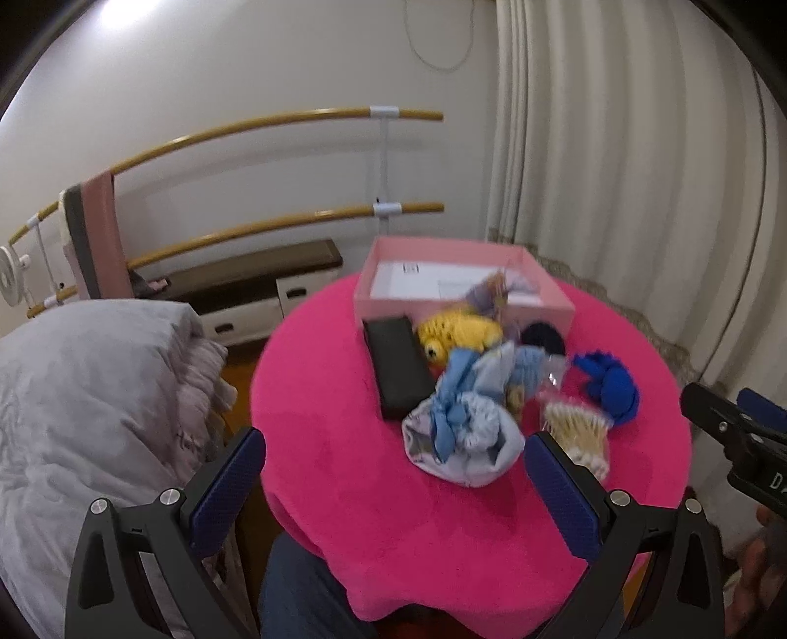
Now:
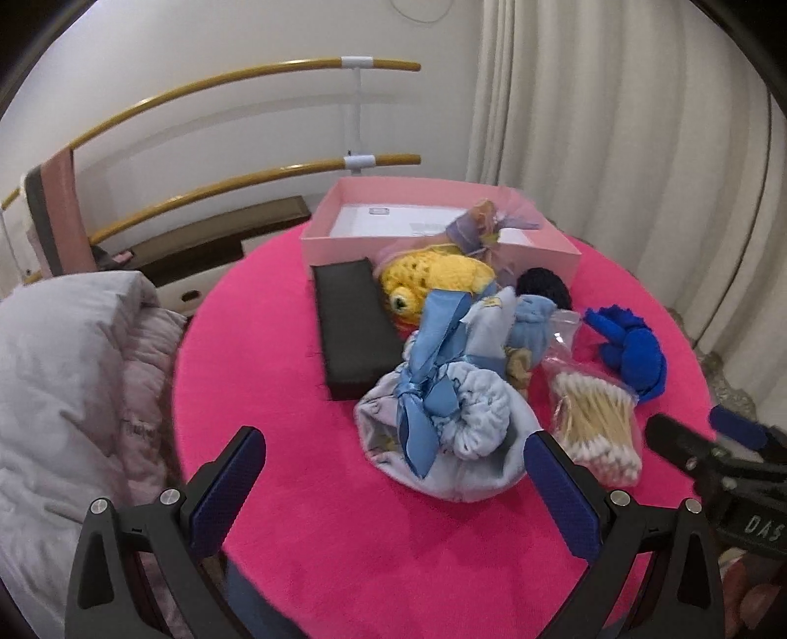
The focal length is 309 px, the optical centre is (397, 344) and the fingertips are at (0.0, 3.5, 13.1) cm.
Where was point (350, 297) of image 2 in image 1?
[396, 346]
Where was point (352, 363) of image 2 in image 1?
[400, 394]
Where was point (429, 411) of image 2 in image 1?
[450, 422]
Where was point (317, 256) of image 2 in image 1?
[366, 311]
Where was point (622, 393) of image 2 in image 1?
[598, 418]
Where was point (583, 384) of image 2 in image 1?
[564, 410]
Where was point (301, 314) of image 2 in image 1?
[356, 357]
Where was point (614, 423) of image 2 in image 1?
[588, 440]
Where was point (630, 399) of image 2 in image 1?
[604, 423]
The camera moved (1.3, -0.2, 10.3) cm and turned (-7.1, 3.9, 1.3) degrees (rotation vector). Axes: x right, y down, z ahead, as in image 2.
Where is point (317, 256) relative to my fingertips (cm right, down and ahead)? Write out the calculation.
In image 1: (366, 311)
Lens distortion: too large to triangulate
Depth ≈ 31.8 cm
Right of the camera ≈ -8.7 cm
Down from the camera ≈ -9.5 cm
From the fingertips = (right, down, depth) - fingertips = (-8.7, -9.5, 31.8) - (0.0, 3.5, 13.1) = (-8.7, -13.0, 18.7) cm
Between the fingers? no
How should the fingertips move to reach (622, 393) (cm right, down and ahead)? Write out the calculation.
In image 1: (598, 418)
Lens distortion: too large to triangulate
Depth ≈ 19.4 cm
Right of the camera ≈ 17.8 cm
Down from the camera ≈ 3.9 cm
From the fingertips = (right, down, depth) - fingertips = (17.8, 3.9, 19.4) - (0.0, 3.5, 13.1) = (17.8, 0.4, 6.3) cm
Between the fingers? no
